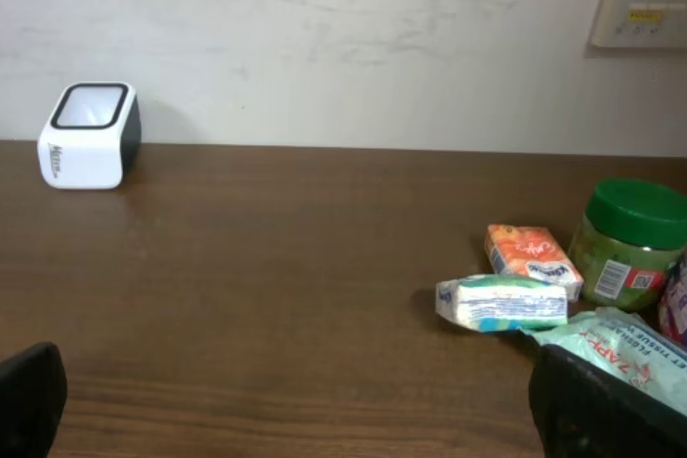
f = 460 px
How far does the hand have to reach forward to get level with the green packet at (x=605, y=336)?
~153 mm.
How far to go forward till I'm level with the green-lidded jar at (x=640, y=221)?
~210 mm.
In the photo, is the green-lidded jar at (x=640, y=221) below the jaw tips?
No.
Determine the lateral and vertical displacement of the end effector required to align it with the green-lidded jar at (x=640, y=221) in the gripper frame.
Right by 238 mm, then down by 73 mm.
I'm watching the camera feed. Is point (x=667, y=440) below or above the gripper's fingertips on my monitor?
Below.
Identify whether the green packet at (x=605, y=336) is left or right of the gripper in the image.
Right.
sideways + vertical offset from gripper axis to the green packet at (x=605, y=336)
Right by 193 mm, then down by 124 mm.
